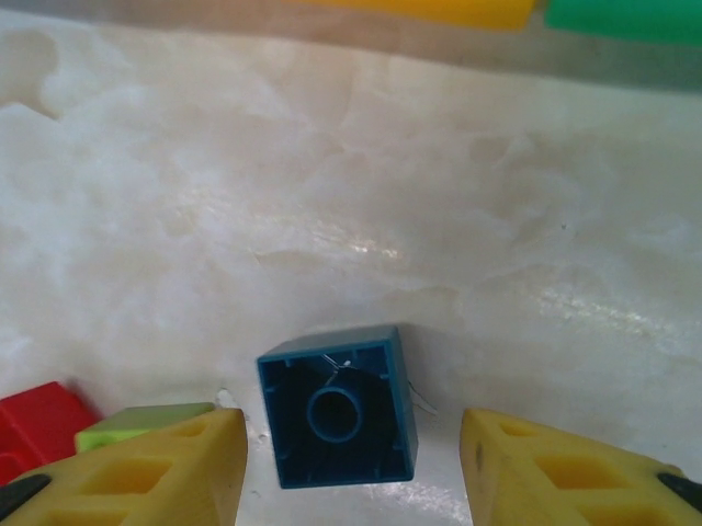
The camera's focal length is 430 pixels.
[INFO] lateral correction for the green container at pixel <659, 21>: right
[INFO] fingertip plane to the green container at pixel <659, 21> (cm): 1.3
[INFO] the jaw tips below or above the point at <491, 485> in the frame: above
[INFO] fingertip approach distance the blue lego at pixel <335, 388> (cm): 0.5
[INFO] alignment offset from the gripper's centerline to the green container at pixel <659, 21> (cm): right 5.1, then up 7.8
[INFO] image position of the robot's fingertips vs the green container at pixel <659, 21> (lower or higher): lower
